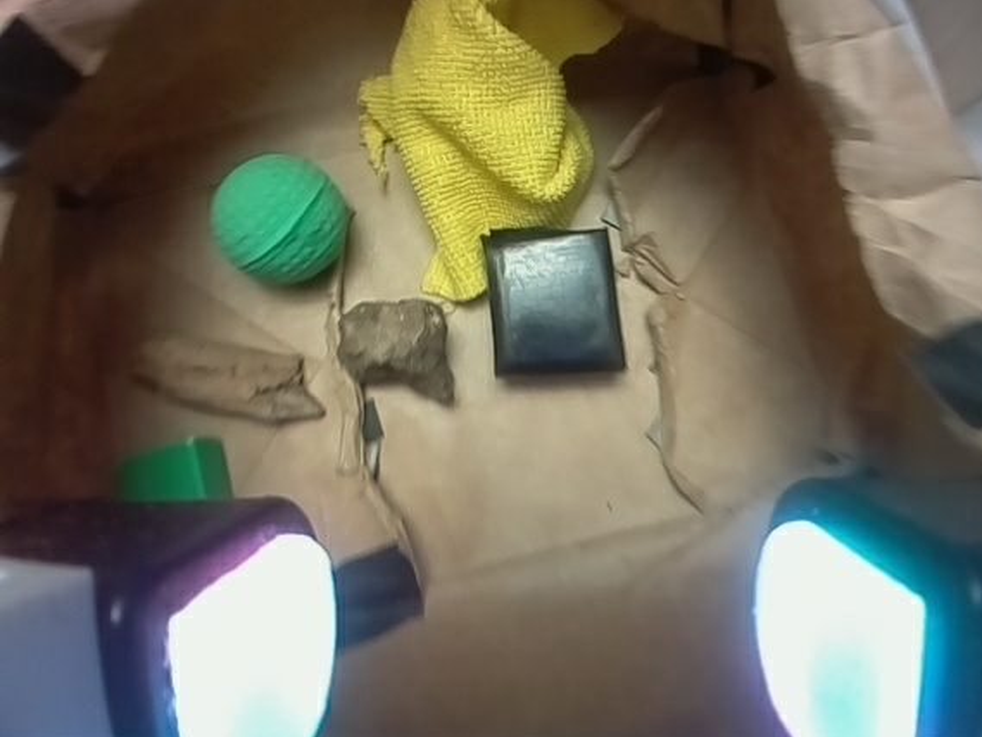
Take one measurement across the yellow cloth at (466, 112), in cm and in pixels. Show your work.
Actual size: about 7.2 cm
Edge pixels: (391, 69), (587, 182)
Size in pixels = sqrt((587 - 391)^2 + (182 - 69)^2) = 226 px
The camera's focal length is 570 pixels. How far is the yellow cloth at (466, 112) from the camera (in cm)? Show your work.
Distance from the camera = focal length * actual size / size in pixels = 570 * 7.2 / 226 = 18.2 cm
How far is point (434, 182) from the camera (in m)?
0.181
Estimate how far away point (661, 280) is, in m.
0.200
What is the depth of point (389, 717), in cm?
17.9
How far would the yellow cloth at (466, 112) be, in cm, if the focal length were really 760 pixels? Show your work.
Distance from the camera = focal length * actual size / size in pixels = 760 * 7.2 / 226 = 24.2 cm
